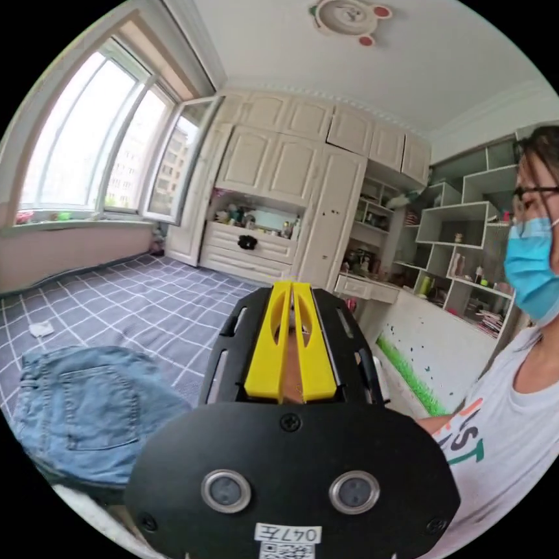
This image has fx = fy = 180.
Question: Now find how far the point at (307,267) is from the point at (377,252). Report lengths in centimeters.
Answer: ~198.5 cm

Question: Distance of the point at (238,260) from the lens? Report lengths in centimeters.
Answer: ~322.0 cm

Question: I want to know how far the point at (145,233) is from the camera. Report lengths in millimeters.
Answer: ~2828 mm

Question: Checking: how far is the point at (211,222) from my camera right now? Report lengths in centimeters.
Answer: ~305.1 cm

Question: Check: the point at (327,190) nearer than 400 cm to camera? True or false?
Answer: true

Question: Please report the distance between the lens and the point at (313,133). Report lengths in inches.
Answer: ~101.2 in

